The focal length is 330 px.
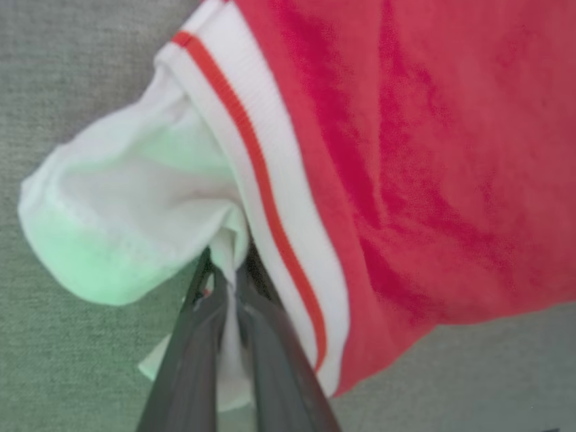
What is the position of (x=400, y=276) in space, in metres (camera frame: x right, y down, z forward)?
(0.038, 0.021, 0.126)

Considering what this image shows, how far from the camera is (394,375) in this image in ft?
0.474

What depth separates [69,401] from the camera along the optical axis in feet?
0.363

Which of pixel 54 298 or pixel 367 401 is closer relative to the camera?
pixel 54 298

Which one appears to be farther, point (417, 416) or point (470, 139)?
point (417, 416)

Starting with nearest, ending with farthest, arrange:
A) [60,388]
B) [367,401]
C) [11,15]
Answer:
[11,15]
[60,388]
[367,401]

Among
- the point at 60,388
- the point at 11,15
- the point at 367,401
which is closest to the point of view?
the point at 11,15

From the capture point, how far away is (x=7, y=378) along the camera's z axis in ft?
0.337

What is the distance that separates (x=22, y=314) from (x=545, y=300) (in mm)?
201

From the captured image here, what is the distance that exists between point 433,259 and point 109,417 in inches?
5.13

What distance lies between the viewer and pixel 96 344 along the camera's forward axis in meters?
0.108

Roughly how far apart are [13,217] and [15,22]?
0.060m

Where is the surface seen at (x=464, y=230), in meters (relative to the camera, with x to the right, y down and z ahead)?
(0.063, 0.005, 0.133)

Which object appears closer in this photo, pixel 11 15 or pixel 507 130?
pixel 11 15

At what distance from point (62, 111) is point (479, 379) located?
191 millimetres

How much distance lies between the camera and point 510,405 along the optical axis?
0.164 meters

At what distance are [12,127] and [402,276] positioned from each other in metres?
0.137

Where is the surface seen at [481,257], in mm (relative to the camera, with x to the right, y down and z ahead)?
(70, 15, 136)

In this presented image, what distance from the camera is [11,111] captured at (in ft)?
0.289

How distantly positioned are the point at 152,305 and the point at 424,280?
0.094 metres

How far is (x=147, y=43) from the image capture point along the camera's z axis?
3.78 inches

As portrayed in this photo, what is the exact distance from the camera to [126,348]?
111mm

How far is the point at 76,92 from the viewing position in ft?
0.303
